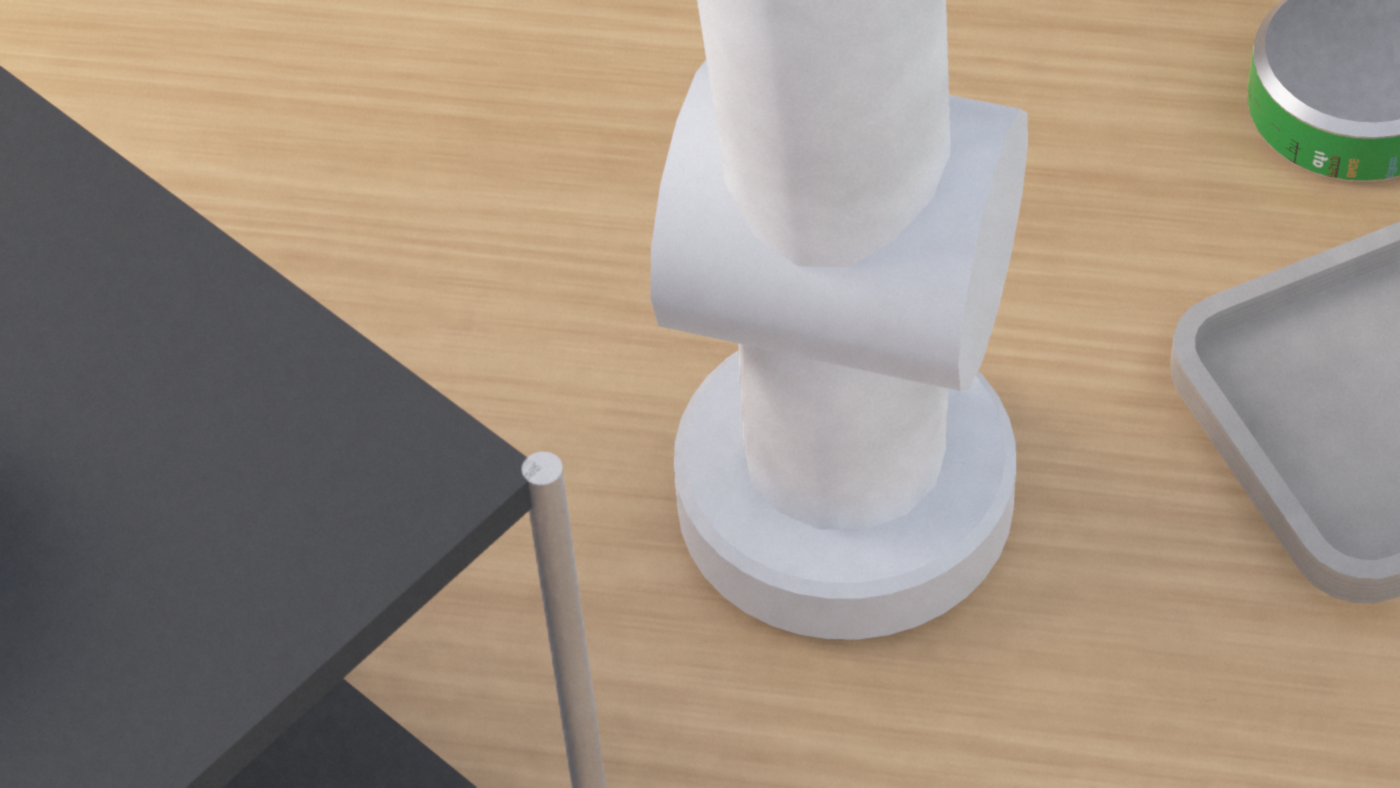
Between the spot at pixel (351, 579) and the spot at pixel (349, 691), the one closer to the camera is the spot at pixel (351, 579).
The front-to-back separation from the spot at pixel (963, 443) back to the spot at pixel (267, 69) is 0.172 metres.
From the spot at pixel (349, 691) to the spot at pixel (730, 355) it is 0.206 metres.
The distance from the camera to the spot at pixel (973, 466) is 1.115 metres.
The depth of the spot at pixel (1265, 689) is 1.095 metres.
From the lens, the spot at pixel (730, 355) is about 1.193 metres away.
